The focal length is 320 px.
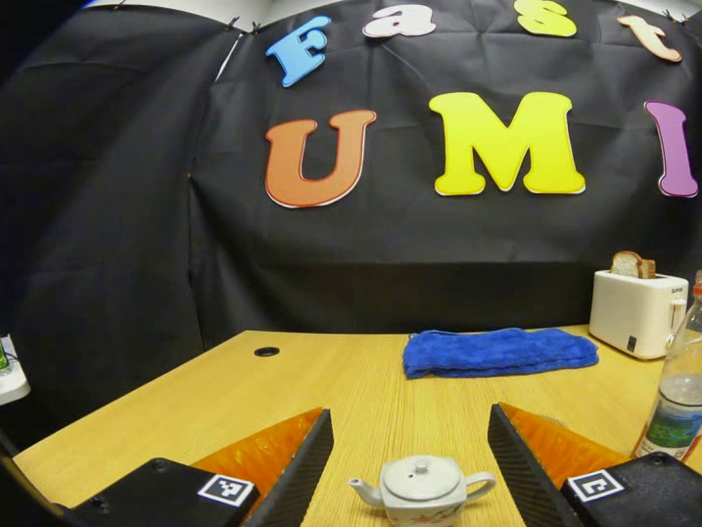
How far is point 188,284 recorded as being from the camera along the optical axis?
756 mm

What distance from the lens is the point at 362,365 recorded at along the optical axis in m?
0.485

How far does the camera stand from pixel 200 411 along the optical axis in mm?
331

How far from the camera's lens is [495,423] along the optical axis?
0.387 feet

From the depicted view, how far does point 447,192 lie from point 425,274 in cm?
20.0

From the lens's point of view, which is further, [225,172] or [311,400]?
[225,172]

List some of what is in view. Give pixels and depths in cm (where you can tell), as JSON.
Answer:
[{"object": "blue cloth", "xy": [499, 353], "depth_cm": 40.7}, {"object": "white toaster", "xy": [636, 312], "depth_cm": 32.7}, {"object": "water bottle", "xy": [690, 371]}, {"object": "table", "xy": [377, 386], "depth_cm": 40.7}, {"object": "teapot", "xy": [422, 491], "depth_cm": 12.6}]

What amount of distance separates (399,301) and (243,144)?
631mm

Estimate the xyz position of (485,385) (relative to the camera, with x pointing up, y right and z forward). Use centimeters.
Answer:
(-19.3, 18.0, 36.8)

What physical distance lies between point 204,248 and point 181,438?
0.614 metres

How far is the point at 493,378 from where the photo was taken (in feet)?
1.262

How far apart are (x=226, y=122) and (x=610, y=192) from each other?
1.012 metres

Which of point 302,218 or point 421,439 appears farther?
point 302,218

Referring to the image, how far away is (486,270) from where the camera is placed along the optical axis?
57.1 cm

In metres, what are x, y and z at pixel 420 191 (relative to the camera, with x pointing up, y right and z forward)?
(0.173, 0.140, 0.621)

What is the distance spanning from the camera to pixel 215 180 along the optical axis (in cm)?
76.7

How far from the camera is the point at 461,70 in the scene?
0.590 metres

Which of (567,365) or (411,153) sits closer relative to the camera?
(567,365)
